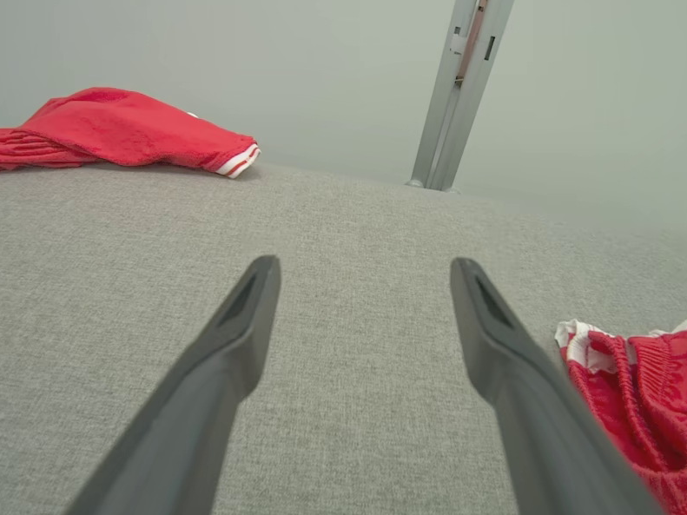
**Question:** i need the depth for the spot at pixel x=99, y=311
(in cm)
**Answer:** 25 cm

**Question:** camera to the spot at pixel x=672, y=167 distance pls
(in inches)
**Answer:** 29 in

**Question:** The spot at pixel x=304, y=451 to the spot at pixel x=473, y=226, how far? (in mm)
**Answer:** 267 mm

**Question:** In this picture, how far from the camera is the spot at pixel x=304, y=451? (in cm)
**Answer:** 20 cm

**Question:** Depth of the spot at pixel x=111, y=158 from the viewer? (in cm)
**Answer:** 38 cm

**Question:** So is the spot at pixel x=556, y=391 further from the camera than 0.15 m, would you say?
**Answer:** No

